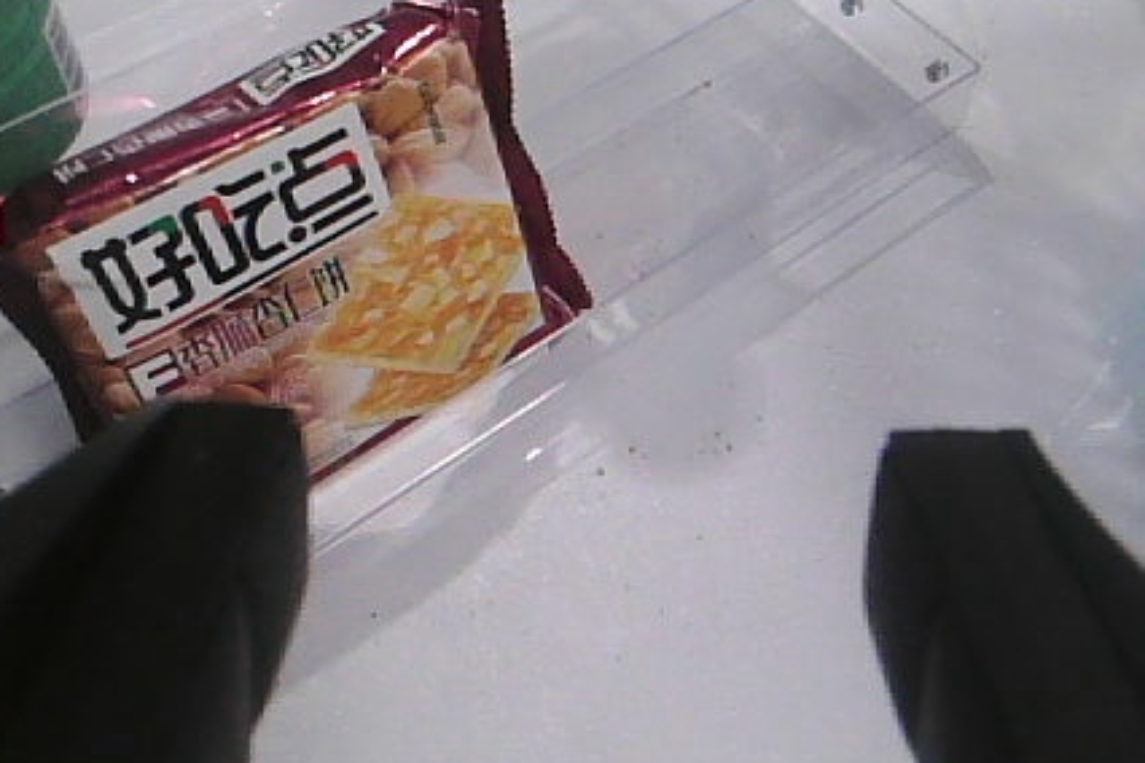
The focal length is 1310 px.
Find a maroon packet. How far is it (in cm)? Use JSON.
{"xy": [323, 240], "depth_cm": 34.2}
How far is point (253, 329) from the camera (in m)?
0.339
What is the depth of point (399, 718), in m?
0.360
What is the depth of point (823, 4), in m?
0.538
